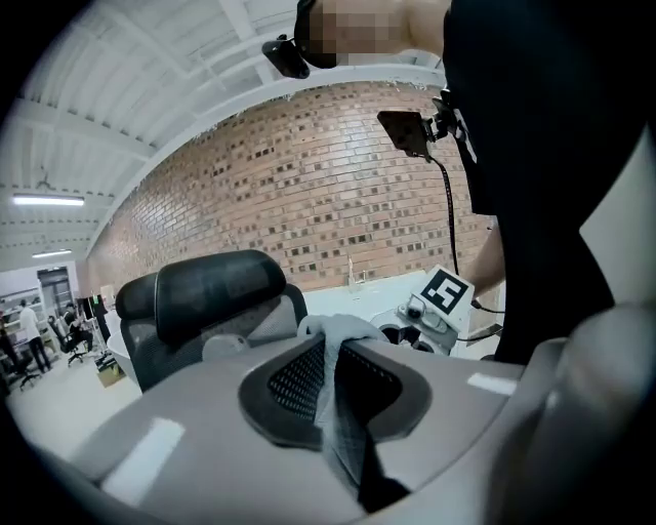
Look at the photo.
### For my depth test, please say which of point 318,213 and the black chair @ 200,298 is the farther object. Tell me briefly.
Probably point 318,213.

### Next: depth of point 314,232 minus depth of point 213,306. [mm] Answer in a sentence.
Point 314,232 is farther by 703 mm.

### Which is at a greater distance from the camera, point 204,326 or the brick wall @ 306,189? Tell me briefly.
Farther: the brick wall @ 306,189

### Compared with point 302,308, is point 246,125 farther from the camera? Reply YES or NO.
YES

### Please give distance of the brick wall @ 306,189 from point 318,213. [mm] Tell me briefly.
Estimated: 192 mm.

